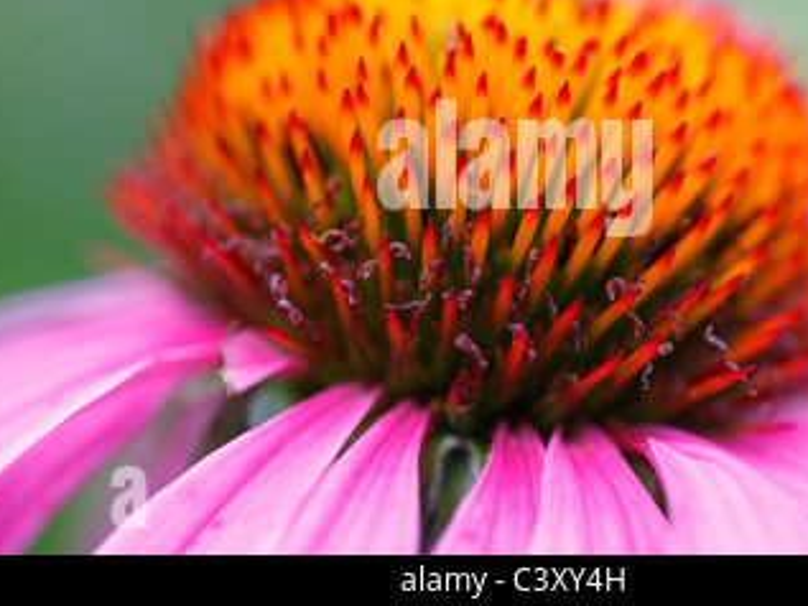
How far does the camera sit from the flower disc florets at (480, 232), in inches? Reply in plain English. From the lens, the flower disc florets at (480, 232) is about 4 inches away.
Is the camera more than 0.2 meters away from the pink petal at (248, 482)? Nope.
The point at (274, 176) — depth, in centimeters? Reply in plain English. The range from the camera to the point at (274, 176) is 10 centimeters.
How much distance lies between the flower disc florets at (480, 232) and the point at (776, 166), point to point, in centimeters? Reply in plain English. The Euclidean distance from the flower disc florets at (480, 232) to the point at (776, 166) measures 2 centimeters.
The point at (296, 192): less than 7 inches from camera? Yep.
